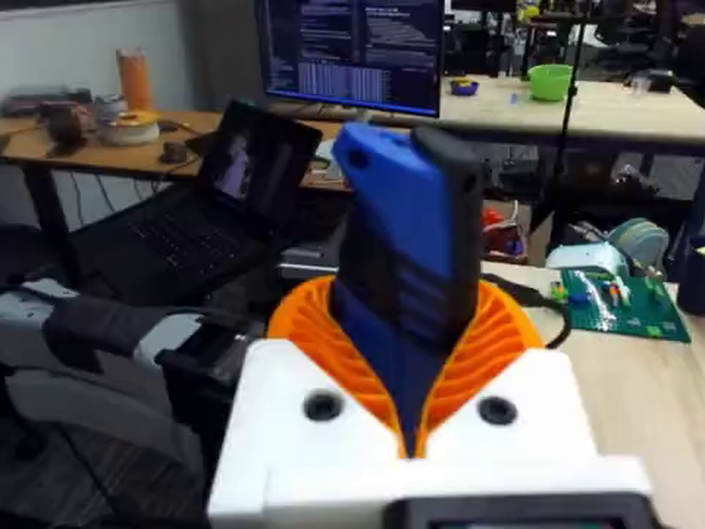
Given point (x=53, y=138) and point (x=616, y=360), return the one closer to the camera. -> point (x=616, y=360)
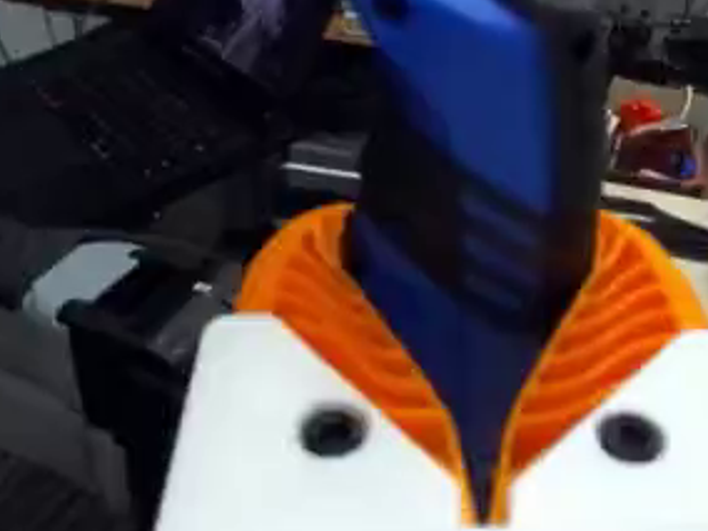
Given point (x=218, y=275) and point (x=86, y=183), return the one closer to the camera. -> point (x=218, y=275)
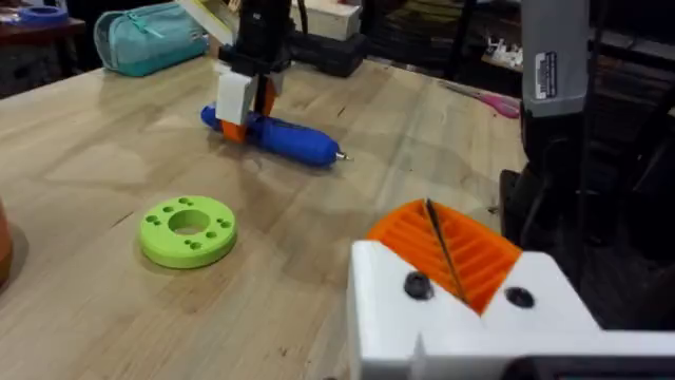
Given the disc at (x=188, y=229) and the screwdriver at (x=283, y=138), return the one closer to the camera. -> disc
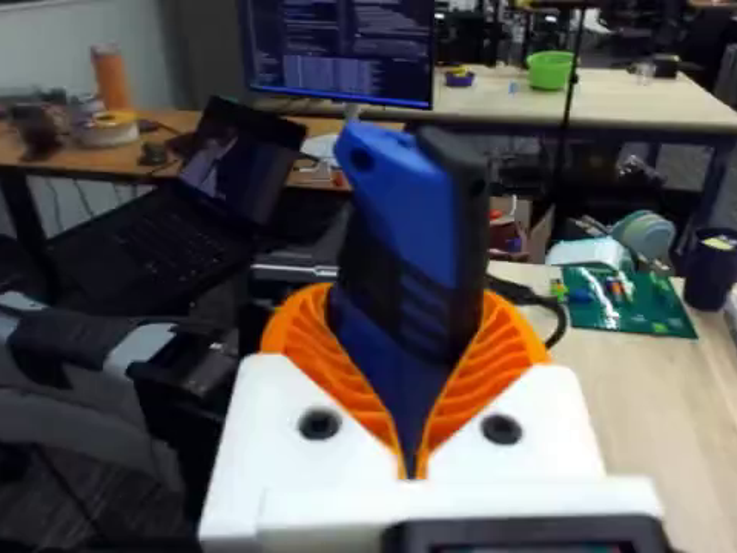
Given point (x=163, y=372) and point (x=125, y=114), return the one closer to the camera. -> point (x=163, y=372)
